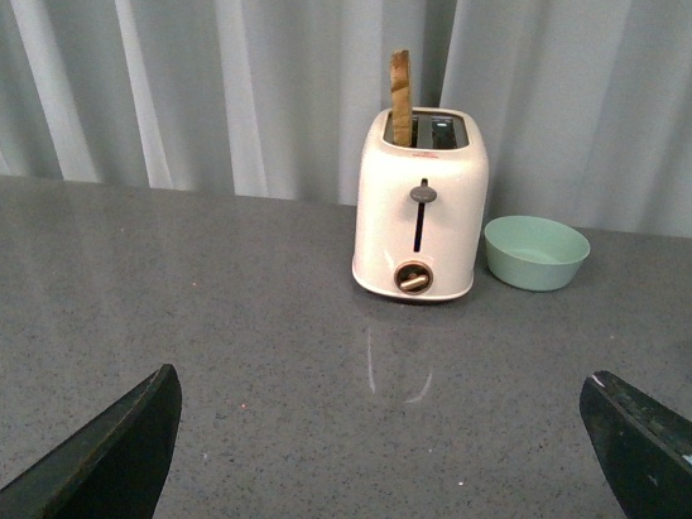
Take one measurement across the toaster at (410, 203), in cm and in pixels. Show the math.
Real size ≈ 12.2 cm
Edge pixels: (357, 198), (482, 210)
Apparent size = sqrt((482 - 357)^2 + (210 - 198)^2) = 126 px
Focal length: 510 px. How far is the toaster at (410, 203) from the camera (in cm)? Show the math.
Depth = focal length * real size / apparent size = 510 * 12.2 / 126 = 49.4 cm
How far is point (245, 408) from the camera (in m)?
0.420
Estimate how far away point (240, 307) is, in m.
0.547
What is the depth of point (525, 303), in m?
0.557
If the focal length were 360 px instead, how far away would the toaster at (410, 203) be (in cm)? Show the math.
Depth = focal length * real size / apparent size = 360 * 12.2 / 126 = 34.9 cm
